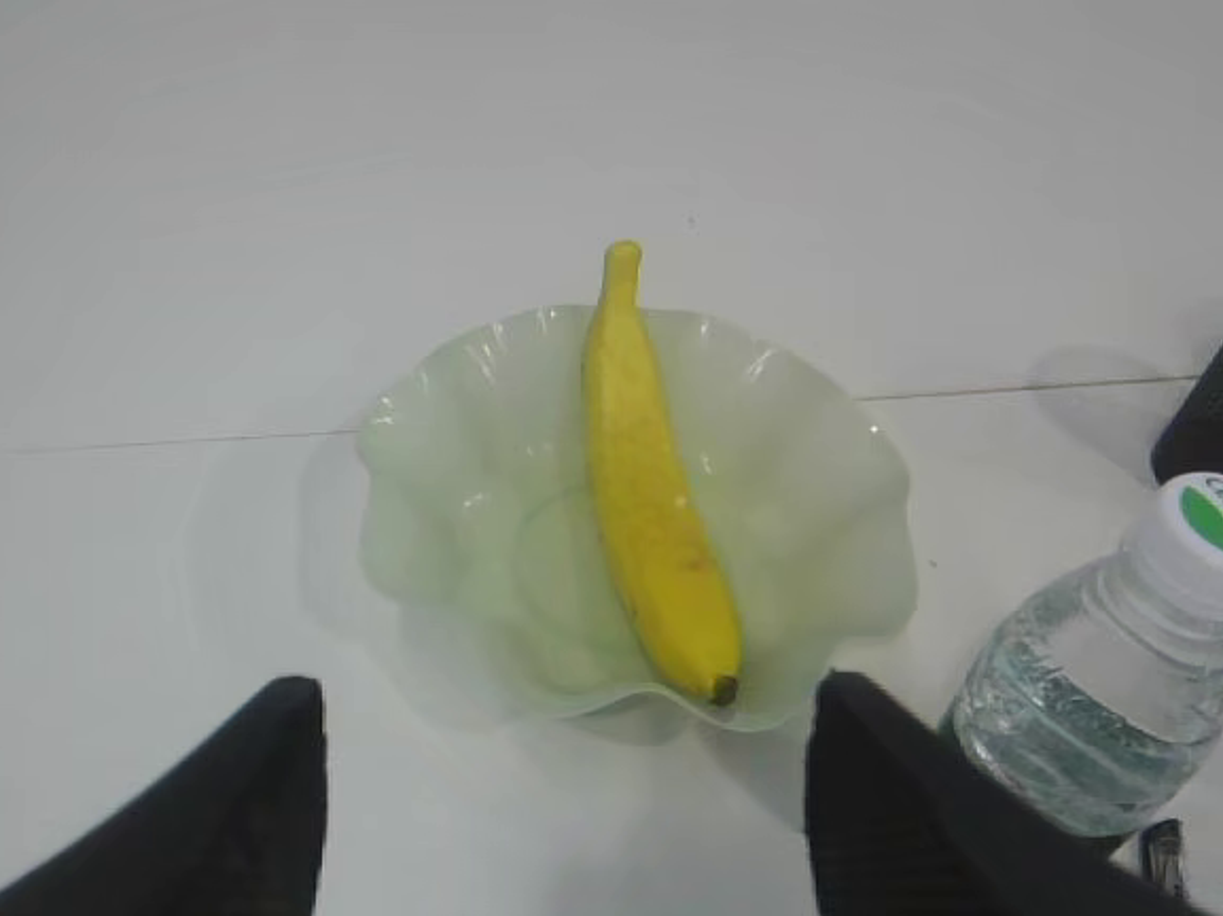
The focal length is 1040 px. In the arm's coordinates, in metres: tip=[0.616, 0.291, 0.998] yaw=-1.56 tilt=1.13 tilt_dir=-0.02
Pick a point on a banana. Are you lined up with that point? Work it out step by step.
Banana: pixel (651, 499)
Where the gripper would land if lowered straight down: below the image
Gap right in the image ≈ 0.052 m
Gap up in the image ≈ 0.224 m
Image right, in the arm's axes = (cos(yaw), sin(yaw)) = (cos(-1.56), sin(-1.56)) = (0.011, -1.000)
Image up, in the arm's axes = (-sin(yaw), cos(yaw)) = (1.000, 0.011)
Move = gap right × image right + gap up × image up = 0.052 × (0.011, -1.000) + 0.224 × (1.000, 0.011) = (0.225, -0.050) m
Target = tip + move = (0.616, 0.291) + (0.225, -0.050) = (0.841, 0.241) m
Length of the move = √(0.225² + (-0.050)²) = 0.230 m
Lined up (within 0.02 m)? 0.230 ≥ 0.02, so no
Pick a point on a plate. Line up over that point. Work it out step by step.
Plate: pixel (831, 456)
Where the gripper would land if lowered straight down: below the image
Gap right in the image ≈ 0.128 m
Gap up in the image ≈ 0.247 m
Image right, in the arm's axes = (cos(yaw), sin(yaw)) = (cos(-1.56), sin(-1.56)) = (0.011, -1.000)
Image up, in the arm's axes = (-sin(yaw), cos(yaw)) = (1.000, 0.011)
Move = gap right × image right + gap up × image up = 0.128 × (0.011, -1.000) + 0.247 × (1.000, 0.011) = (0.248, -0.125) m
Target = tip + move = (0.616, 0.291) + (0.248, -0.125) = (0.864, 0.166) m
Length of the move = √(0.248² + (-0.125)²) = 0.278 m
Lined up already (within 0.02 m)? 0.278 ≥ 0.02, so no
